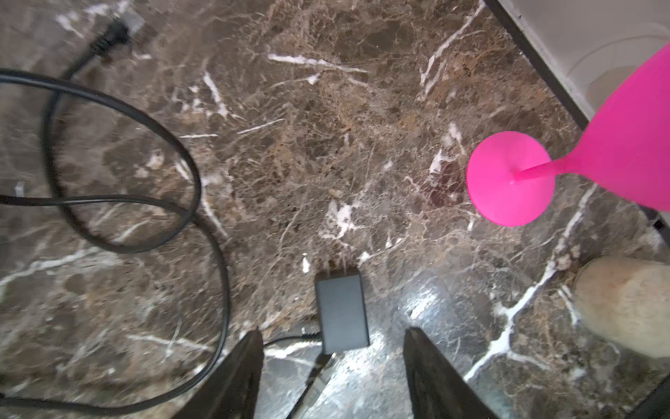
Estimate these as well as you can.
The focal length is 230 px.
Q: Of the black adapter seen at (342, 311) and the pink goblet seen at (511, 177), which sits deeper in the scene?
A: the pink goblet
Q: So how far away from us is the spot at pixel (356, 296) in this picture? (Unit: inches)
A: approx. 6.7 inches
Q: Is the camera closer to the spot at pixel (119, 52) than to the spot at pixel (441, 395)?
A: no
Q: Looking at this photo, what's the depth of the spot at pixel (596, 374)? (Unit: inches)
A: approx. 7.6 inches
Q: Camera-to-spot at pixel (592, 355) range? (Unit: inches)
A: approx. 7.6 inches
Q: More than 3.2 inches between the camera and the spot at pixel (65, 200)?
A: yes
